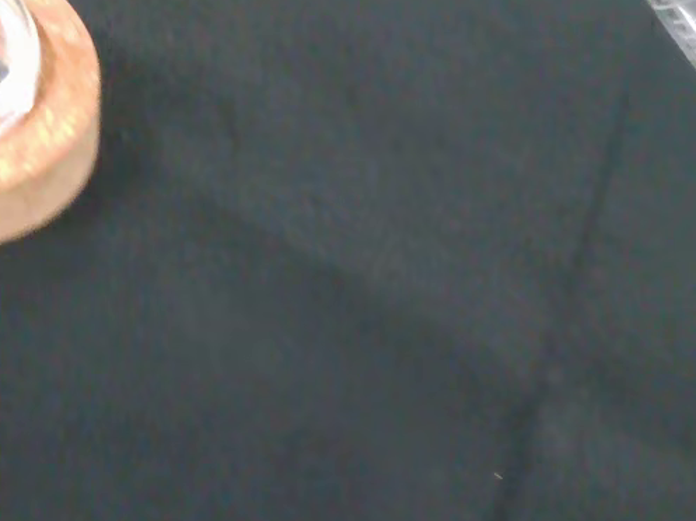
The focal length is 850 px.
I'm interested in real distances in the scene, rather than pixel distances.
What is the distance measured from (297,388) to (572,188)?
13.3 cm

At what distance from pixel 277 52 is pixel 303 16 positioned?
2.0 centimetres

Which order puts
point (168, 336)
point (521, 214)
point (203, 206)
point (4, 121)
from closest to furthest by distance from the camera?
point (4, 121) < point (168, 336) < point (203, 206) < point (521, 214)

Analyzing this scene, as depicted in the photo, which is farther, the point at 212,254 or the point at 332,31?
the point at 332,31

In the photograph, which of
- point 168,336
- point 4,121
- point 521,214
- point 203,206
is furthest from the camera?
point 521,214

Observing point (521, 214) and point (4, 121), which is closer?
point (4, 121)

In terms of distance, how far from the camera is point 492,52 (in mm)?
330

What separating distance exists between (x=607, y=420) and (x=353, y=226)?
4.04 inches

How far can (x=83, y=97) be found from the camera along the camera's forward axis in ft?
0.77

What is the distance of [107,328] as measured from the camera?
23.9cm

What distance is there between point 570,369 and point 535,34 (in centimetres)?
14.1

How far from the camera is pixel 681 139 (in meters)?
0.34

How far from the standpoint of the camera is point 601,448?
26.9cm

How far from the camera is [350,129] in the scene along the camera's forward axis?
294 millimetres

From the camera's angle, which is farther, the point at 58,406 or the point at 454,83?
the point at 454,83

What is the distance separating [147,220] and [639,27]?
22.9 centimetres

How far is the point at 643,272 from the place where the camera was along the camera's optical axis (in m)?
0.31

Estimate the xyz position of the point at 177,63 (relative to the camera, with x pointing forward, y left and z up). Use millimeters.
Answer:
(284, 56, 65)

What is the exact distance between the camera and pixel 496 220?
0.971 feet

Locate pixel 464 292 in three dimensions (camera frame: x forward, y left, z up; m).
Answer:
(0.279, -0.038, -0.010)

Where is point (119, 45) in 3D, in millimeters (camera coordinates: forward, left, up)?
(280, 74, 70)

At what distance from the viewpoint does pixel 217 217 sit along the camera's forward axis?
0.867 ft

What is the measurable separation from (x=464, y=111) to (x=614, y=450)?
0.13 metres
